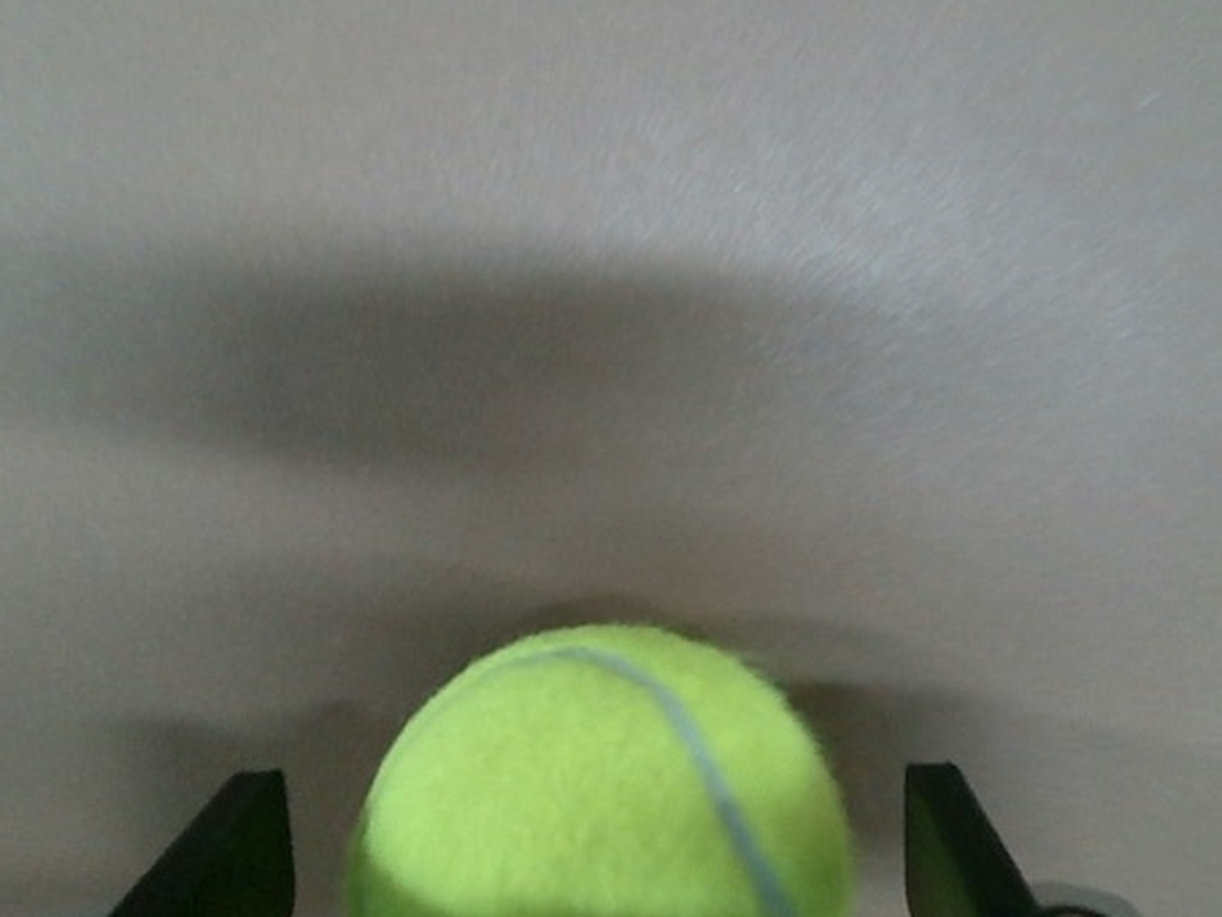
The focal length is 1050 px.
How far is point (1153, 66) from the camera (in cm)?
16.3
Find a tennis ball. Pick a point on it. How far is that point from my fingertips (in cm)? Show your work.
Where the fingertips would meet: at (600, 793), depth ≈ 16.4 cm
Tennis ball: at (604, 866), depth ≈ 12.9 cm
Ahead = object depth − fingertip depth = 12.9 − 16.4 = -3.5 cm
Right of the fingertips ≈ 0.3 cm
Down from the fingertips ≈ -0.3 cm
Straight-line distance = √(ahead² + right² + down²) = √((-3.5)² + 0.3² + (-0.3)²) = 3.5 cm
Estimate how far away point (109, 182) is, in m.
0.16
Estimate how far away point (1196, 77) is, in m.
0.16
